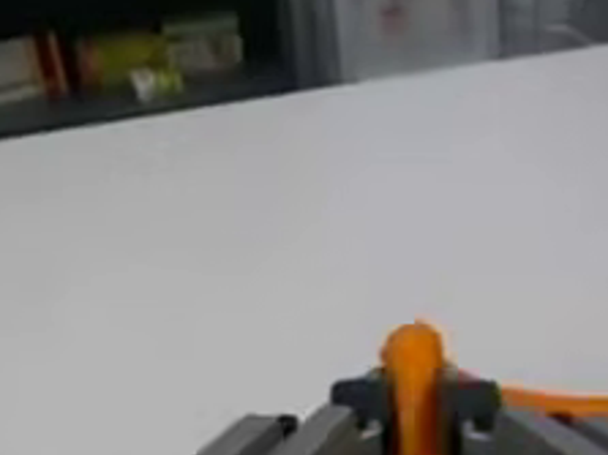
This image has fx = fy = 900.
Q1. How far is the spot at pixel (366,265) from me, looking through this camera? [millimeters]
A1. 442 millimeters

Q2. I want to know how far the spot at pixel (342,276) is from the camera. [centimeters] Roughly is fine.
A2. 44 centimeters

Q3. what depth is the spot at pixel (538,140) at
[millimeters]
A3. 539 millimeters

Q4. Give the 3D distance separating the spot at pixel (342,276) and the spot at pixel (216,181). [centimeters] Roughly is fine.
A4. 14 centimeters

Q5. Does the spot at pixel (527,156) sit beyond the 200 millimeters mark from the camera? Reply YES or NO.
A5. YES

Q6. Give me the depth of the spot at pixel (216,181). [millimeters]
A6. 545 millimeters

